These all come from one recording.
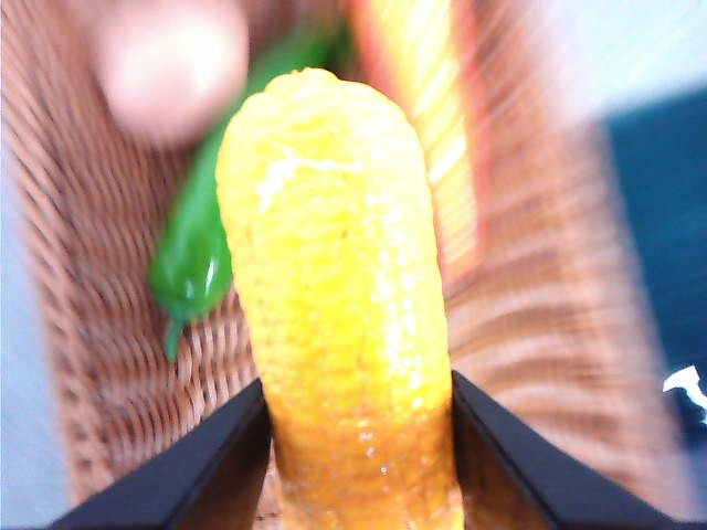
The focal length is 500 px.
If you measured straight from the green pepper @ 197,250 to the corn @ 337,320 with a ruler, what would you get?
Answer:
Approximately 12.3 cm.
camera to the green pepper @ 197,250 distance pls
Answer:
Approximately 19.6 cm.
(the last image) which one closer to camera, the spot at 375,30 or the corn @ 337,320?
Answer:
The corn @ 337,320.
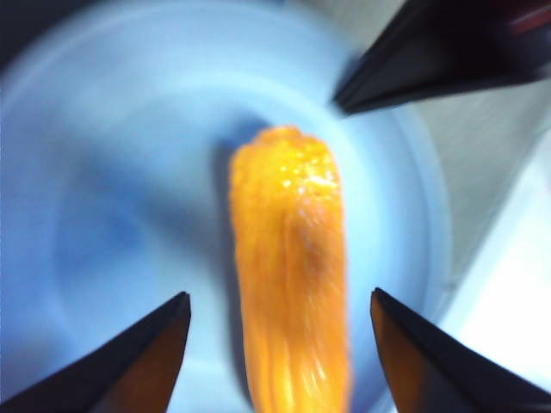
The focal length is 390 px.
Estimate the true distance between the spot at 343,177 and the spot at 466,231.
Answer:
Approximately 12.1 cm.
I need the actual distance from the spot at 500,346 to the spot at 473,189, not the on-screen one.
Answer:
Approximately 12.4 cm.
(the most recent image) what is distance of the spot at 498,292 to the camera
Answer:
Approximately 31.1 cm.
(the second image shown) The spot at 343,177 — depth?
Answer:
Approximately 26.2 cm.
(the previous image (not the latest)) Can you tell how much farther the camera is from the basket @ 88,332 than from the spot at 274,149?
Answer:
Approximately 8.3 cm.
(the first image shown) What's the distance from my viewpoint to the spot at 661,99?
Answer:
Approximately 26.4 cm.
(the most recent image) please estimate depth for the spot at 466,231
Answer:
Approximately 31.0 cm.
